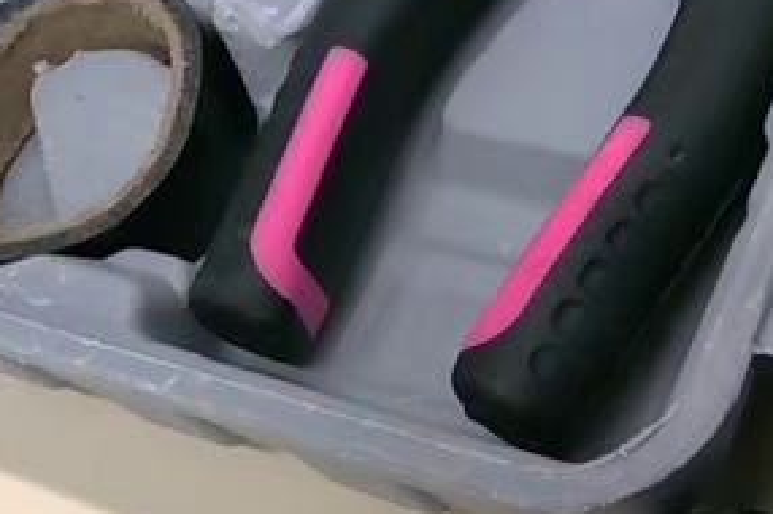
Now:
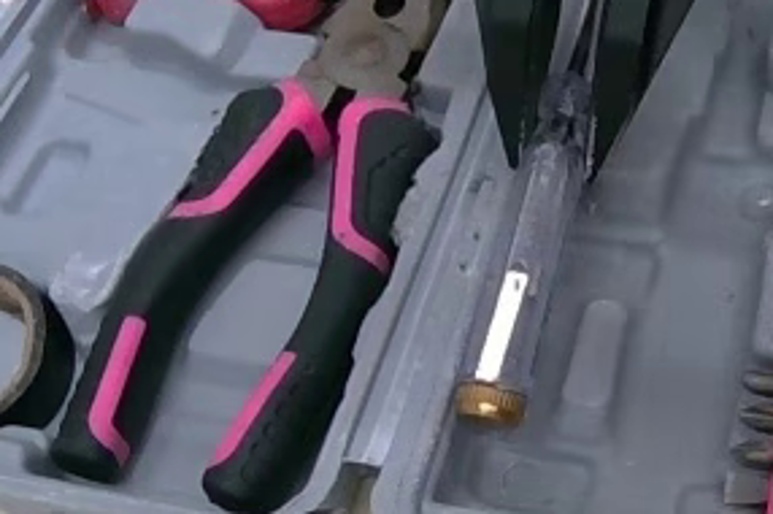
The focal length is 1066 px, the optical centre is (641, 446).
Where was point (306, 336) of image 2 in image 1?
[672, 86]
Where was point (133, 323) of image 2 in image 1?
[343, 63]
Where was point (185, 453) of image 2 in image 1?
[429, 316]
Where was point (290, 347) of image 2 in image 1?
[638, 109]
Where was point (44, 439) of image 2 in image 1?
[184, 276]
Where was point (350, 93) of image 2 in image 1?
out of view
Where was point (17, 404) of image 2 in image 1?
[145, 210]
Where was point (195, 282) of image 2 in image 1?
out of view
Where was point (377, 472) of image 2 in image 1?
out of view
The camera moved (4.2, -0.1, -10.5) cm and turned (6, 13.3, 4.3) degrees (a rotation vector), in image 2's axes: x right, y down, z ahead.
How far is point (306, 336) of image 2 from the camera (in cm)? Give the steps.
Match in image 1: (672, 86)
Lens distortion: small
With the camera's turn undone = (672, 86) rotated by (-6, -13.3, -4.3) degrees = (401, 208)
Shift in y = 208 − 336 = -128 px
Pixels from centre = 208 − 446 = -238 px
Depth = (focal length × move down − pixels from centre × move ahead) ÷ shift = (1066 × (-0.1) − (-238) × (-10.5)) ÷ (-128) = (-106.6 − 2499) ÷ (-128) = -2605.6 ÷ (-128) = 20.4 cm
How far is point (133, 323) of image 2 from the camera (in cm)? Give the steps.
Match in image 1: (343, 63)
Lens distortion: small
With the camera's turn undone = (343, 63) rotated by (-6, -13.3, -4.3) degrees = (40, 188)
Shift in y = 188 − 323 = -135 px
Pixels from centre = 188 − 446 = -258 px
Depth = (focal length × move down − pixels from centre × move ahead) ÷ shift = (1066 × (-0.1) − (-258) × (-10.5)) ÷ (-135) = (-106.6 − 2709) ÷ (-135) = -2815.6 ÷ (-135) = 20.9 cm
